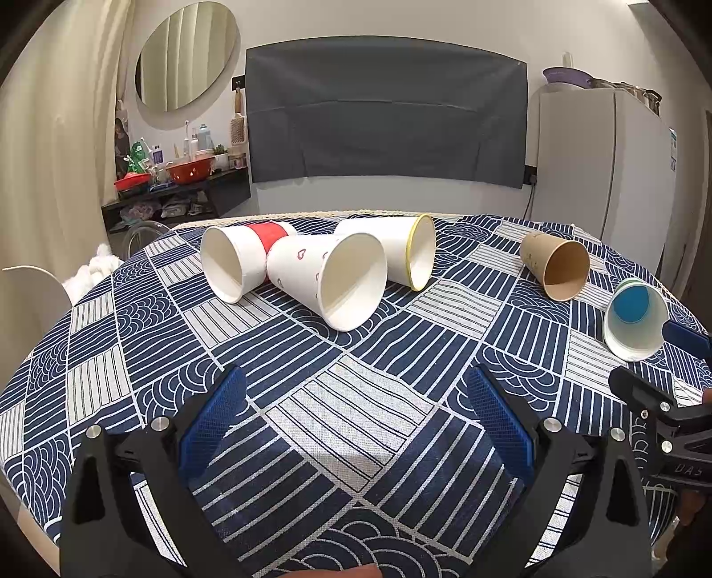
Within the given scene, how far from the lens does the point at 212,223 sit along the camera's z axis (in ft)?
1.591

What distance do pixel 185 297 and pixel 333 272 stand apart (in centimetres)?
17.1

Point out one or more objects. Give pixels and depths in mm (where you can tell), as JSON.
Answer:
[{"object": "yellow-rimmed cup", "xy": [396, 249], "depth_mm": 225}, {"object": "cluttered shelf", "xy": [178, 187], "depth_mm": 727}, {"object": "green-banded cup", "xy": [634, 314]}, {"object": "dark cloth", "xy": [383, 111], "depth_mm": 869}, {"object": "red-banded cup", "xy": [236, 262]}, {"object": "white fridge", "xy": [601, 169]}]

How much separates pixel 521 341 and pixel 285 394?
185mm

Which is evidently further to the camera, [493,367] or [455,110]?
[455,110]

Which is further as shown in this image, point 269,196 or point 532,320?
point 269,196

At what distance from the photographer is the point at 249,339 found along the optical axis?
20.0 cm

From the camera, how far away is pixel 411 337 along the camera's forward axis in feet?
0.668

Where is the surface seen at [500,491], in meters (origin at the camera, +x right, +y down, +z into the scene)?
(0.073, 0.101, 0.095)

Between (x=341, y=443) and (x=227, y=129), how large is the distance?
118.5cm

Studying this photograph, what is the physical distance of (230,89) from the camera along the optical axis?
0.811m

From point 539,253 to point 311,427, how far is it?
0.278 metres

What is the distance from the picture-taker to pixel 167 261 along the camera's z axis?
0.336 metres

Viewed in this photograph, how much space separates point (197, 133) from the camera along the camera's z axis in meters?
0.871

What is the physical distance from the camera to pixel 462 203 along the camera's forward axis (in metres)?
1.039

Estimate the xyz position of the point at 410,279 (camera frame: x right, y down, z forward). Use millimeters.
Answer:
(48, -9, 234)

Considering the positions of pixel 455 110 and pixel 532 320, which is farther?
pixel 455 110

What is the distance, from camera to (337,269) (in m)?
0.208
